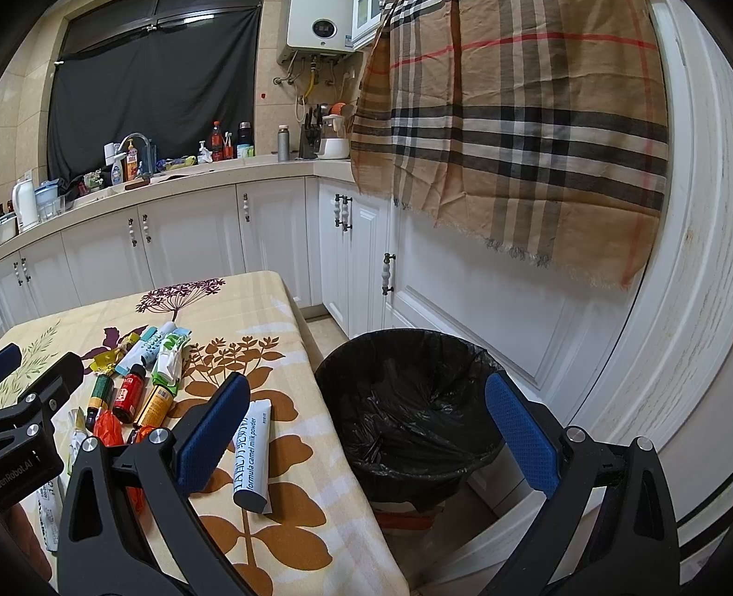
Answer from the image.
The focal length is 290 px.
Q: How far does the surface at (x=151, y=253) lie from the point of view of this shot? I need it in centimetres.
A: approx. 92.9cm
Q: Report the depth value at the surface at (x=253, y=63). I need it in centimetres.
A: approx. 117.9cm
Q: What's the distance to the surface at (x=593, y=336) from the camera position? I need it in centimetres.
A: approx. 30.2cm
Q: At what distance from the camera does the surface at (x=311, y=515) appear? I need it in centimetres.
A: approx. 14.9cm
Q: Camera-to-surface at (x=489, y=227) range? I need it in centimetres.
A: approx. 38.1cm
